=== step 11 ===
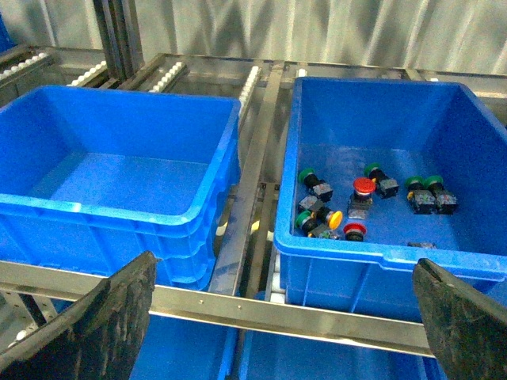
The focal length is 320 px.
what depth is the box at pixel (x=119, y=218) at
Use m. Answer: Approximately 0.378 metres.
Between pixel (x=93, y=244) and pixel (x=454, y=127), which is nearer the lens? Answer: Pixel (x=93, y=244).
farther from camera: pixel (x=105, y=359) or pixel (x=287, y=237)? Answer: Pixel (x=287, y=237).
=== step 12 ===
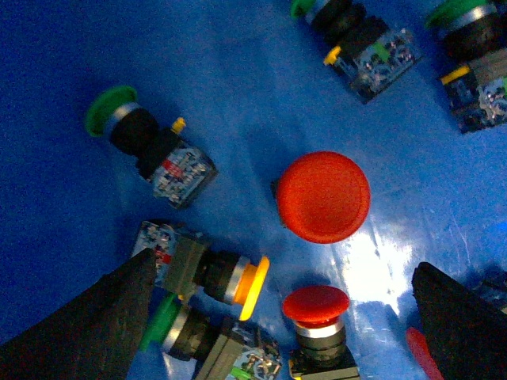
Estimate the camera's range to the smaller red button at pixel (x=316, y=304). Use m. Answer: Approximately 0.170 metres.
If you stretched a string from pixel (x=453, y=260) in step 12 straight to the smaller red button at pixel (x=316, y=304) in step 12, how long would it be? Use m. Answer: Approximately 0.093 metres.
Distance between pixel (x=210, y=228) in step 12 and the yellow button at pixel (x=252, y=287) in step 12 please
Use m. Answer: Approximately 0.048 metres.
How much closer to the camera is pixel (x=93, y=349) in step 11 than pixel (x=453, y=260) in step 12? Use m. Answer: 0.125 metres.
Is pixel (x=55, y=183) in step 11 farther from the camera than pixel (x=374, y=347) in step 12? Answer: Yes.
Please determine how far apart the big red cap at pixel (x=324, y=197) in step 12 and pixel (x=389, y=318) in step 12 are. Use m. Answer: Approximately 0.115 metres.
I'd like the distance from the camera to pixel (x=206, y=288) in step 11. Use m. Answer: Approximately 0.478 metres.
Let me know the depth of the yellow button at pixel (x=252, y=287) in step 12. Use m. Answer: Approximately 0.166 metres.
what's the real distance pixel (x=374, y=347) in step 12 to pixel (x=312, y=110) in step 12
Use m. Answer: Approximately 0.151 metres.
